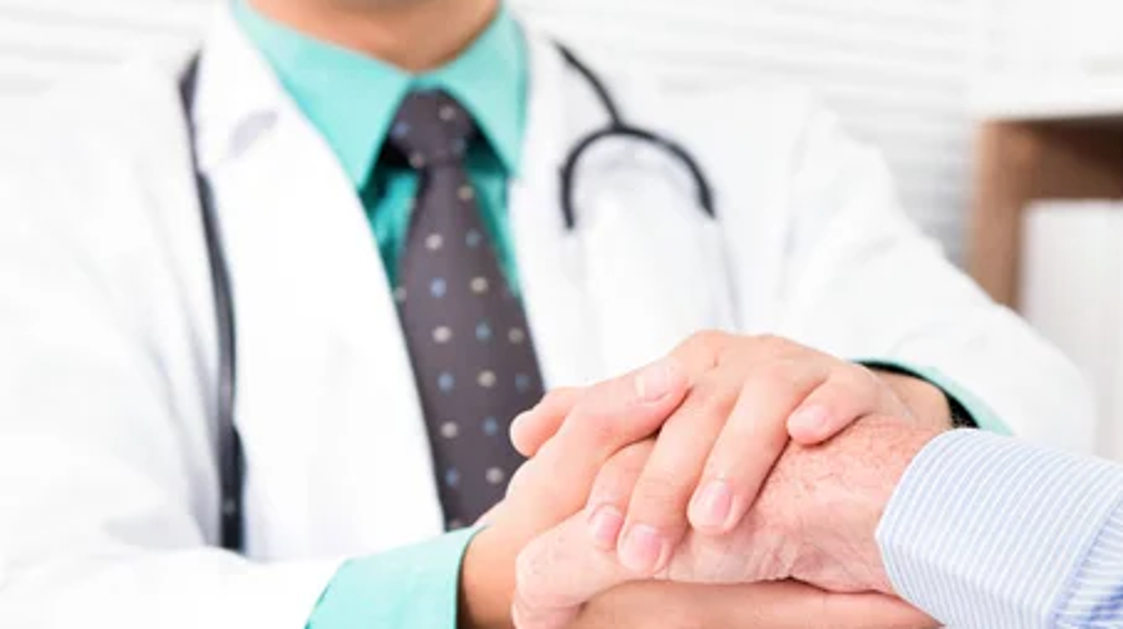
[request] How far is the surface at <1027, 508> from me, looking through this camera?
Options: 546 millimetres | 794 millimetres | 375 millimetres | 1155 millimetres
[reply] 794 millimetres
[request] What's the depth to the lab coat lapel at <311, 328>?
Options: 725 millimetres | 1719 millimetres | 1116 millimetres
[reply] 1116 millimetres
[request] Compared with the surface at <6, 65>, is the surface at <340, 234> closer to the camera?
Options: Yes | No
[reply] Yes
[request] How far away does the surface at <281, 125> sit from the point where this was shot?
Options: 1754 millimetres | 1163 millimetres
[reply] 1163 millimetres
[request] I'd like to know the distance between the surface at <6, 65> and the lab coat lapel at <311, 328>.
Options: 226 millimetres | 387 millimetres
[reply] 387 millimetres
